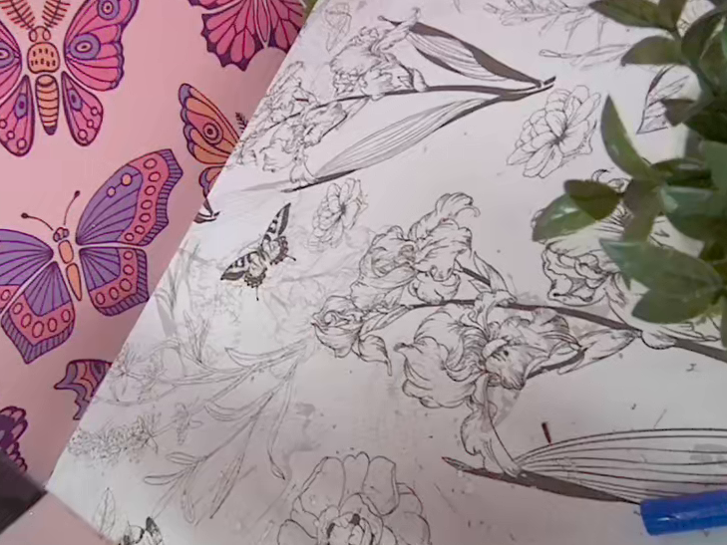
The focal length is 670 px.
What's the range from the camera to the spot at pixel (x=517, y=498)? Reply in plain English.
The camera is 0.360 m from the spot at pixel (x=517, y=498).
Based on this photo, what's the distance between the spot at pixel (x=655, y=333) and the spot at pixel (x=639, y=357)? Reply in plain English.
About 0.014 m, straight-line.
need distance the spot at pixel (x=517, y=498) to the spot at pixel (x=294, y=206)
Reply in plain English.
Close to 0.313 m.
Is distance camera to the spot at pixel (x=294, y=206) smaller than 0.3 m?
No.
How far is it from the spot at pixel (x=511, y=184) over to the spot at pixel (x=522, y=499)? Reply in plain English.
It's about 0.189 m.
For this image, determine the depth of the spot at pixel (x=639, y=357). Reply in plain English.
Looks like 0.358 m.
Give me the depth of the spot at pixel (x=522, y=499). Reply in plain English.
0.358 m, roughly.
